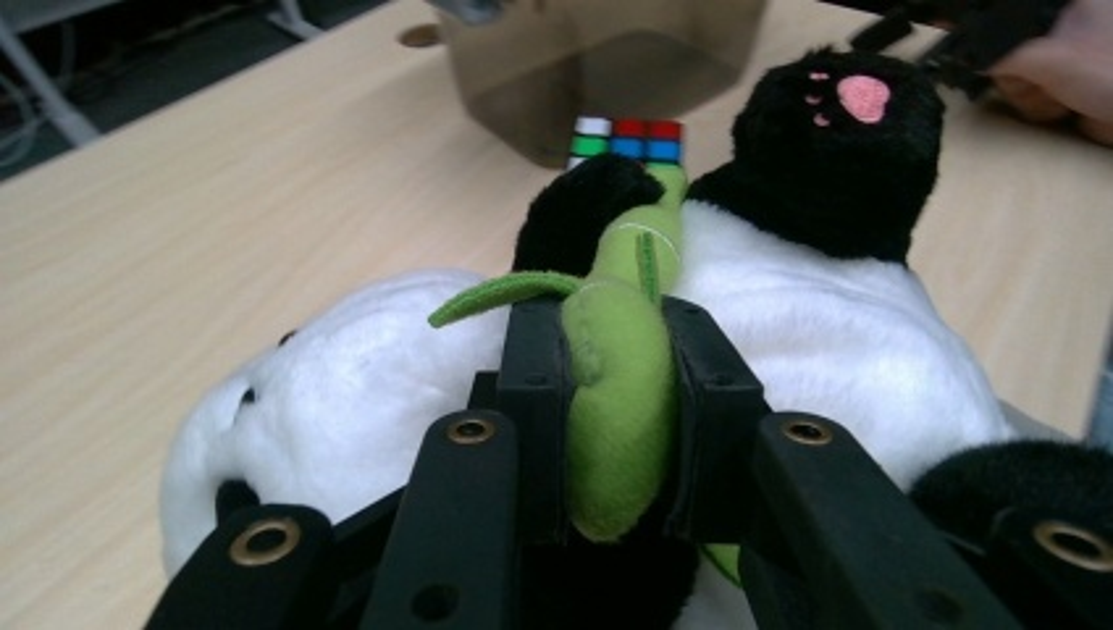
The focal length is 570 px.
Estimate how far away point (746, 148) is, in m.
0.127
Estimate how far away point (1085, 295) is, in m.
0.287
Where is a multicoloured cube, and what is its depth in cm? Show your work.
Pixel: (644, 140)
Opposite edges: (573, 141), (681, 141)
Span in pixels = 681 − 573 = 108 px
True span ≈ 5.4 cm
Depth = focal length × true span ÷ span in pixels = 570 × 5.4 ÷ 108 = 28.5 cm
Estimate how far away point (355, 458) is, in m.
0.089
